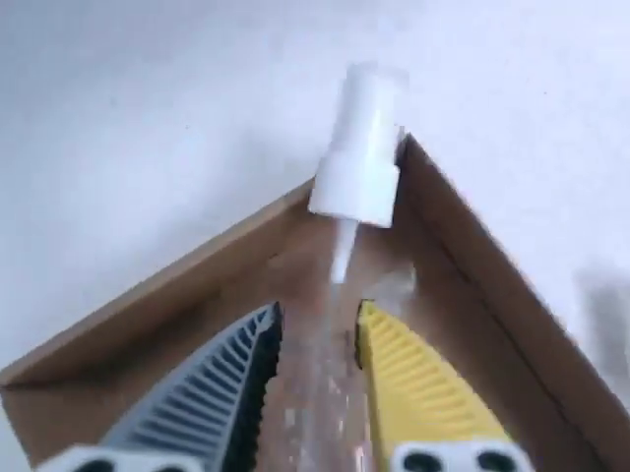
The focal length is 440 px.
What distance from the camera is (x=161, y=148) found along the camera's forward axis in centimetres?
21.1

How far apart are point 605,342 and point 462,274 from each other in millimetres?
61

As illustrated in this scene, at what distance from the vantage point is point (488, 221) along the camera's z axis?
191 millimetres

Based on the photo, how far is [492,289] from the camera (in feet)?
0.557

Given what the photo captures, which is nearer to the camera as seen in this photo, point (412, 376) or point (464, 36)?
point (412, 376)

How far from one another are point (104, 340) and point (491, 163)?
172 mm

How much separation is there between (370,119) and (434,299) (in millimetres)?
85

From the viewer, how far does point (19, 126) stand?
225 mm

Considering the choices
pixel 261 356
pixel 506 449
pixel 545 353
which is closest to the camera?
pixel 506 449

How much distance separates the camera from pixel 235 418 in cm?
8.7

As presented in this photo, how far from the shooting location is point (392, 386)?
97 millimetres

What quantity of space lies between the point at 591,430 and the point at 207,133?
200mm

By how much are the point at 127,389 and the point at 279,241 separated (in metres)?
0.092

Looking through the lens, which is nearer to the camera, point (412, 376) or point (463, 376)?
point (412, 376)

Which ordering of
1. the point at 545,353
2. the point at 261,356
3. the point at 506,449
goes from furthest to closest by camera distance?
the point at 545,353, the point at 261,356, the point at 506,449

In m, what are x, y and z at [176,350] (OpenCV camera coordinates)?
(-0.061, 0.050, 0.194)

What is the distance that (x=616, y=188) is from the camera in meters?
0.189

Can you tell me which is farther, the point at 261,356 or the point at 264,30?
the point at 264,30

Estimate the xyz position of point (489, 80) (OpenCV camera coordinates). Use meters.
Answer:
(0.078, -0.070, 0.201)

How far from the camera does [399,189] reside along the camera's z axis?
0.639 ft

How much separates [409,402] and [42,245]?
0.650 feet

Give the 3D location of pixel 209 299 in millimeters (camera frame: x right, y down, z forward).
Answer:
(-47, 28, 195)

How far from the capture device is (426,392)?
0.308 feet
